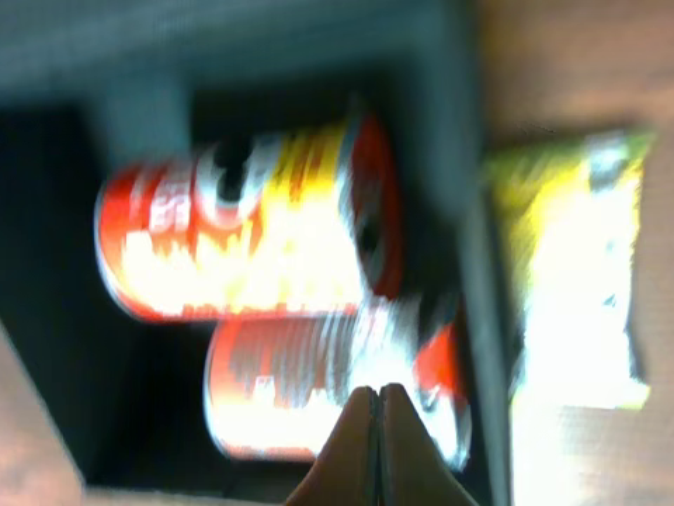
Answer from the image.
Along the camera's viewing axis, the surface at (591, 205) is 16 centimetres out.
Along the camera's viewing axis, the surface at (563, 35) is 16 centimetres out.
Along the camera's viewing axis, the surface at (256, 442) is 19 centimetres out.
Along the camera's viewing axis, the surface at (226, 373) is 19 centimetres out.
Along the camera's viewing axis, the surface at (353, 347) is 17 centimetres out.
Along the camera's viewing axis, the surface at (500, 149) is 18 centimetres out.
